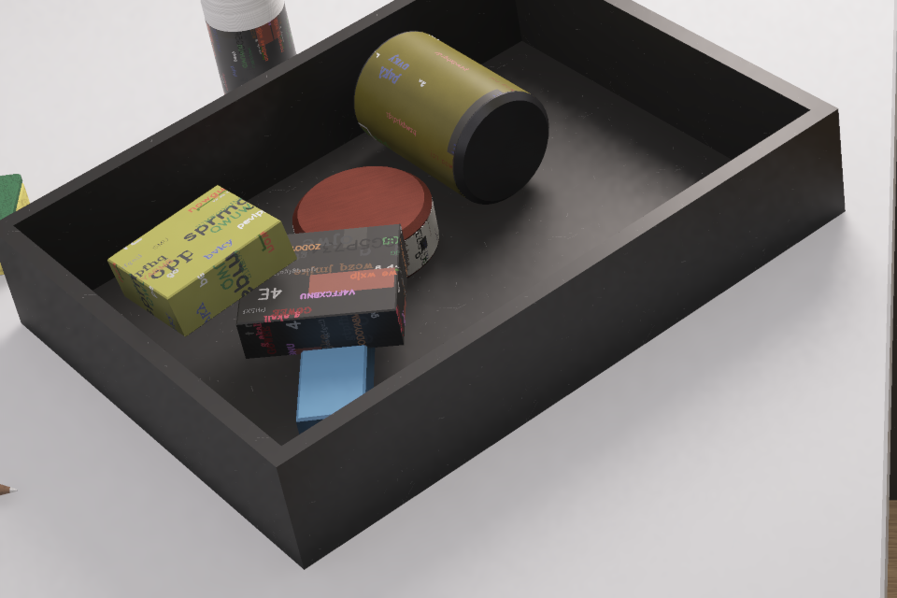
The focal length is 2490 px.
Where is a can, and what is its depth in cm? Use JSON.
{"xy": [451, 117], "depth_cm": 148.4}
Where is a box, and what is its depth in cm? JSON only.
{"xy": [330, 294], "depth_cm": 139.6}
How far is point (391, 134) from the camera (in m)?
1.528
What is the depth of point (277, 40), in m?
1.596
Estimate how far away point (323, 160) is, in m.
1.585
